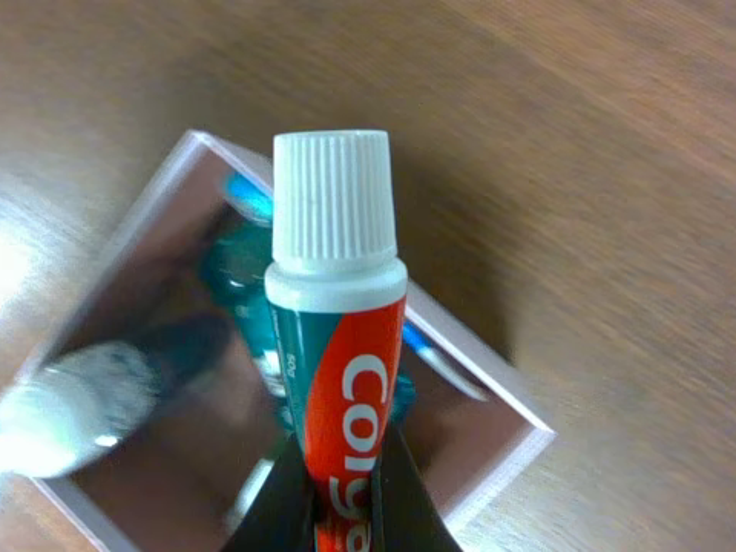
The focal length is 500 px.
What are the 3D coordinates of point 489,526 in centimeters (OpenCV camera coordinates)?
(7.2, 14.9, 30.1)

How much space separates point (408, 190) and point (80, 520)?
0.24 metres

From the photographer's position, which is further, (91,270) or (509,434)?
(91,270)

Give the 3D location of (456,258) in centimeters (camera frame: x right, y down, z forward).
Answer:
(5.0, -1.0, 29.0)

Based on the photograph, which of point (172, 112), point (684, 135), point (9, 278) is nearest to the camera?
point (684, 135)

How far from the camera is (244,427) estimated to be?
0.31m

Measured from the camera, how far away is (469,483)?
0.725ft

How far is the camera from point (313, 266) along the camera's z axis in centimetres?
6.9

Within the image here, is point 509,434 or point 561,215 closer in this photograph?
point 509,434

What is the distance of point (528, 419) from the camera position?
20.4cm

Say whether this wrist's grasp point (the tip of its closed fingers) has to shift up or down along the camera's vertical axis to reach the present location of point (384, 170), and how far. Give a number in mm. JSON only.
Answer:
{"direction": "up", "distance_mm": 50}

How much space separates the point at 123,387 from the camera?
8.57 inches

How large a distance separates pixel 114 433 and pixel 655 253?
11.32 inches

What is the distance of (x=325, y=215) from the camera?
68 mm

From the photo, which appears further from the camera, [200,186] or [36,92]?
[36,92]

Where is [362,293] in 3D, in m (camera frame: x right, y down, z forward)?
(-0.001, 0.002, 0.068)

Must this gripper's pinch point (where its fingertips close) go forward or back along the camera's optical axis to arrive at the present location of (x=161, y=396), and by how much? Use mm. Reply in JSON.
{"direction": "forward", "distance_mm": 146}

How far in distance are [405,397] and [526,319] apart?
0.08 m

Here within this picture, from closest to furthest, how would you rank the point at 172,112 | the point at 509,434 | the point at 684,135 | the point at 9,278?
the point at 509,434
the point at 684,135
the point at 172,112
the point at 9,278

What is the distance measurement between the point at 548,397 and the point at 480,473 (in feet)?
0.29

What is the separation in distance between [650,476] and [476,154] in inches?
8.00

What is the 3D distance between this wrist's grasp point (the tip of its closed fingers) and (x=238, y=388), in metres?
0.23

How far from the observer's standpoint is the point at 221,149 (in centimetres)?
21.1

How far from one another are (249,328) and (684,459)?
249mm

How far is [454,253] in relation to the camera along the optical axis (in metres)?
0.29

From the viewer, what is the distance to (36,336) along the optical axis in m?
0.33

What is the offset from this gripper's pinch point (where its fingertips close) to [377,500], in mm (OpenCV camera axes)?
(9, -4, -26)
